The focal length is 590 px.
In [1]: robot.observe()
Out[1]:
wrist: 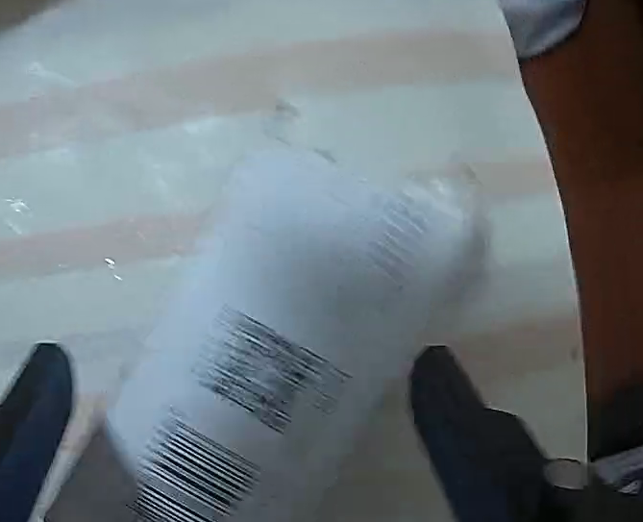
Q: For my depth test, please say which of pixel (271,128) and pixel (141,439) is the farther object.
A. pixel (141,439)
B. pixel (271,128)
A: B
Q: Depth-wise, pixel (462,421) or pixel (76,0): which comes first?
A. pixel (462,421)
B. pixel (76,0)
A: A
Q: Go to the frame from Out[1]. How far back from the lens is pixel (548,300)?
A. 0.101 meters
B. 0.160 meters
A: B
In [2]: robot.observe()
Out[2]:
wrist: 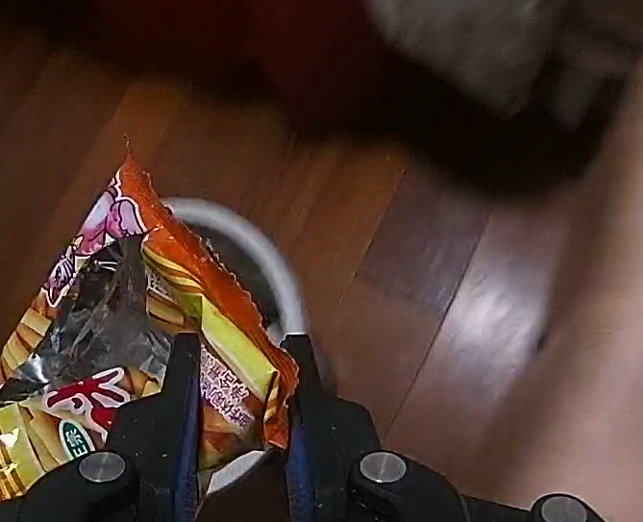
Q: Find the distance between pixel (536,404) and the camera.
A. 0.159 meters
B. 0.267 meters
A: B
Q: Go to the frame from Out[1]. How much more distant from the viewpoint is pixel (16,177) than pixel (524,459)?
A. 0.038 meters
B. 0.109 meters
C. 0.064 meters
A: C
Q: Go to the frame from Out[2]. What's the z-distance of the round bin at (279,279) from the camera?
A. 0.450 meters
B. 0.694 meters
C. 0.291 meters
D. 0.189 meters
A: A
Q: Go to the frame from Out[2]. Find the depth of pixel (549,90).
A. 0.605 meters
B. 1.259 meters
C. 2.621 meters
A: A
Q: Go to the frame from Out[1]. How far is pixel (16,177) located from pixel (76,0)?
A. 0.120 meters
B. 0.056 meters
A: B
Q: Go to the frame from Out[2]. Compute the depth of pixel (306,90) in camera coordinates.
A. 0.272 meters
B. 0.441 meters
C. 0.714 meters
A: C
